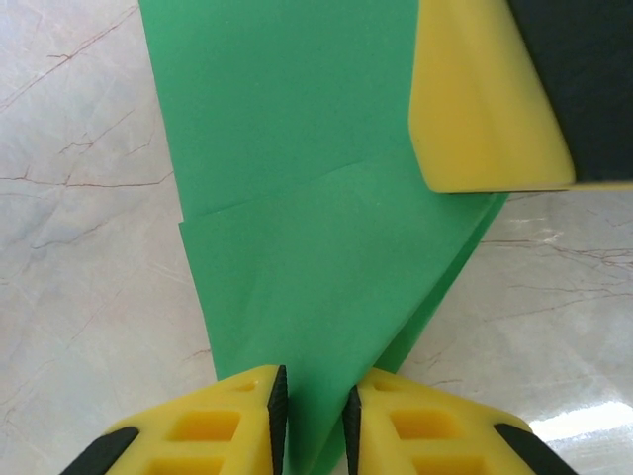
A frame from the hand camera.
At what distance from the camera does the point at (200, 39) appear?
roughly 111mm
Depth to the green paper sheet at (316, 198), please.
roughly 101mm
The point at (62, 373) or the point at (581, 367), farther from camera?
the point at (62, 373)
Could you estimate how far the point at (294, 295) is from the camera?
roughly 100mm
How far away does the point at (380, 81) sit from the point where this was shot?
roughly 101mm
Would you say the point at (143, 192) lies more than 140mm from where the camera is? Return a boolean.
false
